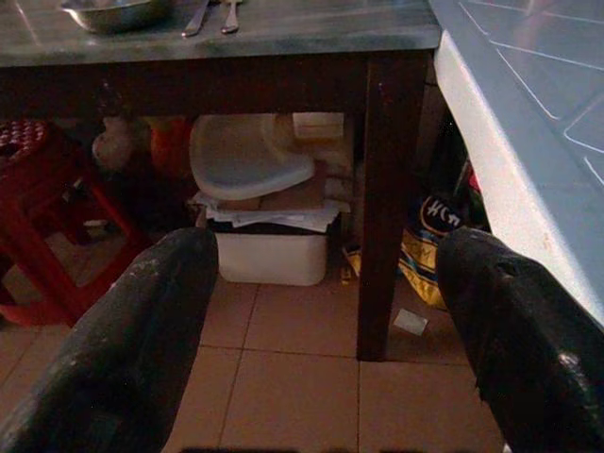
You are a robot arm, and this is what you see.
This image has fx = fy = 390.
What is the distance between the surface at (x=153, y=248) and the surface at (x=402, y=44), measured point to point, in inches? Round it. 14
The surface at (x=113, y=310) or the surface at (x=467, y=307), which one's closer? surface at (x=113, y=310)
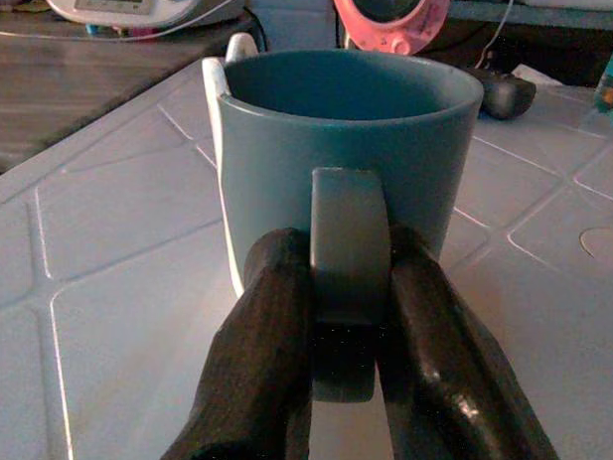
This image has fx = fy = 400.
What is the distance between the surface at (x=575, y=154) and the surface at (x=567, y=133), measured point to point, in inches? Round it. 2
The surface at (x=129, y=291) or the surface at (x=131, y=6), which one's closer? surface at (x=129, y=291)
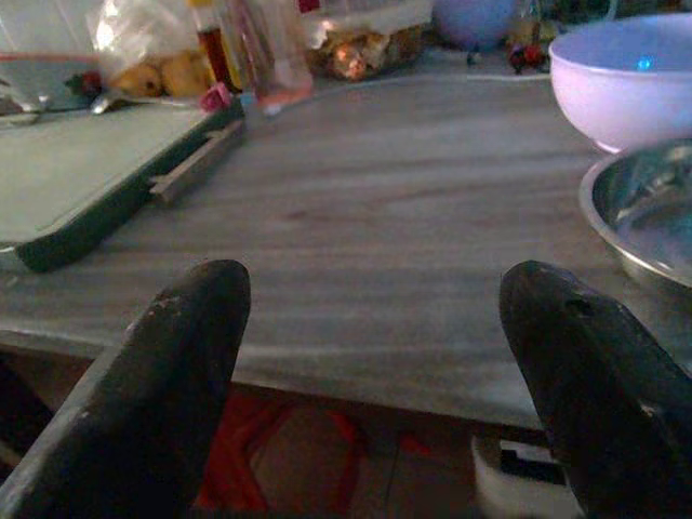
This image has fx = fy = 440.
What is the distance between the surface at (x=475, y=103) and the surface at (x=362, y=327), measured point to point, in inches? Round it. 11
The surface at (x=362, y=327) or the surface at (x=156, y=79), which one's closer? surface at (x=362, y=327)
